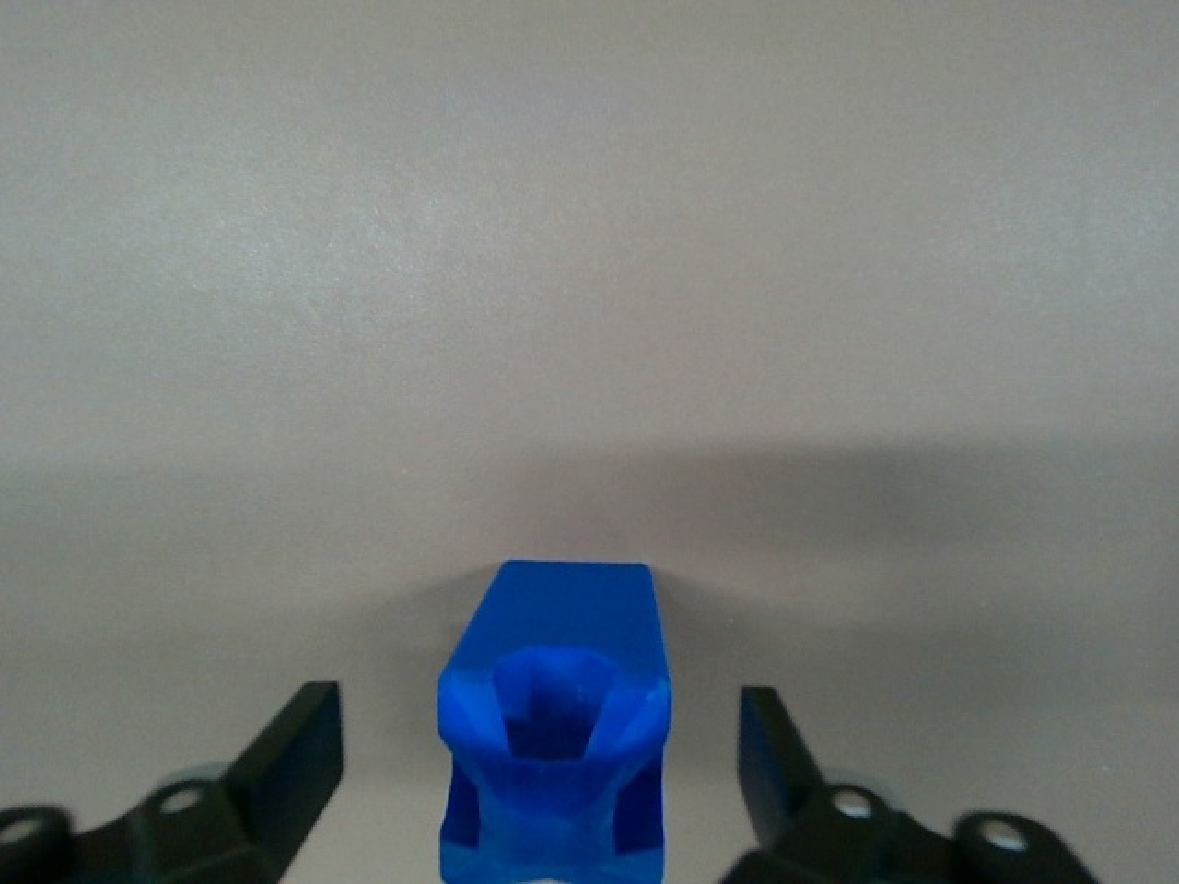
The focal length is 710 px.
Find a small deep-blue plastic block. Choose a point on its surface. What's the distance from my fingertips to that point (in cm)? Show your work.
Where the fingertips would meet: pixel (553, 686), depth ~ 15.5 cm
Small deep-blue plastic block: pixel (555, 686), depth ~ 14.5 cm
Forward = object depth - fingertip depth = 14.5 - 15.5 = -1.0 cm
Right of the fingertips ~ 0.1 cm
Down from the fingertips ~ -0.4 cm
Total distance = sqrt(forward**2 + right**2 + down**2) = sqrt((-1.0)**2 + 0.1**2 + (-0.4)**2) = 1.1 cm
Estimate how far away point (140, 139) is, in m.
0.200
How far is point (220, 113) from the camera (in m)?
0.199
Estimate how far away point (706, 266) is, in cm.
20.3
